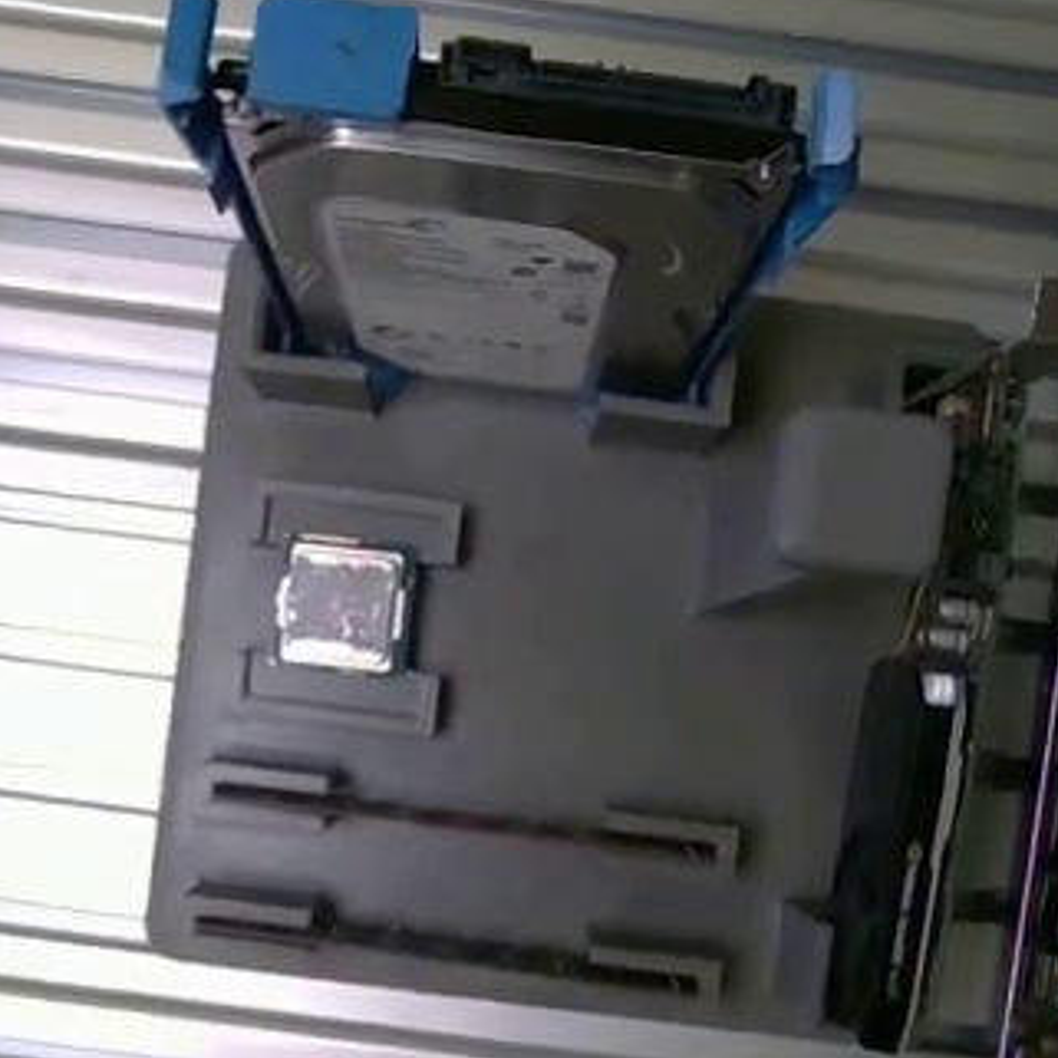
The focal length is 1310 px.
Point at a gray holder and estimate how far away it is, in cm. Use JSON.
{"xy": [502, 710], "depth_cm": 36.5}
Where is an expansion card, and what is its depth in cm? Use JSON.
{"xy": [904, 858], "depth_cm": 29.4}
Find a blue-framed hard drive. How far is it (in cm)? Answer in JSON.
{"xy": [486, 248], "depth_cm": 25.9}
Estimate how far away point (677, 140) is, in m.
0.217
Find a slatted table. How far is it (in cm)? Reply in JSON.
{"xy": [11, 334], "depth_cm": 37.1}
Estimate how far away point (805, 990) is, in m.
0.340
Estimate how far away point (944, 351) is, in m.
0.368
